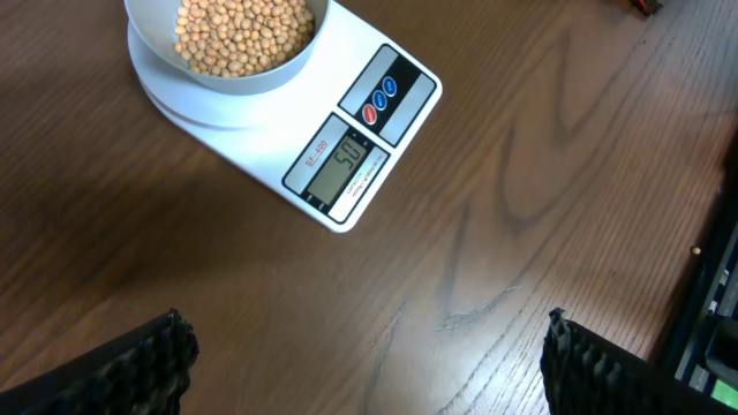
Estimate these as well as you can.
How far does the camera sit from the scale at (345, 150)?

11.1 in or so.

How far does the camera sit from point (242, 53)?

9.8 in or so.

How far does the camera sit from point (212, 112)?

10.0 in or so.

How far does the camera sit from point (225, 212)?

11.1 in or so.

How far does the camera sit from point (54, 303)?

10.0 in or so.

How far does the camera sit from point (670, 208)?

13.1 in or so.

